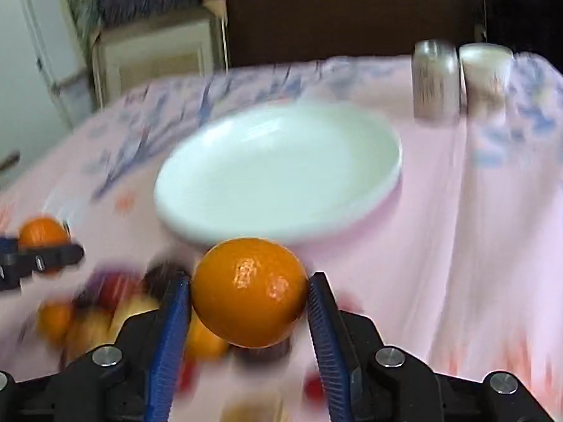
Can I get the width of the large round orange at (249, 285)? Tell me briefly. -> About 0.033 m, judging by the image.
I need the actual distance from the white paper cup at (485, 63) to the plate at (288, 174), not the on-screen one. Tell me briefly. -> Approximately 0.273 m.
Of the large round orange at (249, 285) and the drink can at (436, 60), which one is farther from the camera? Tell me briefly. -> The drink can sits farther back.
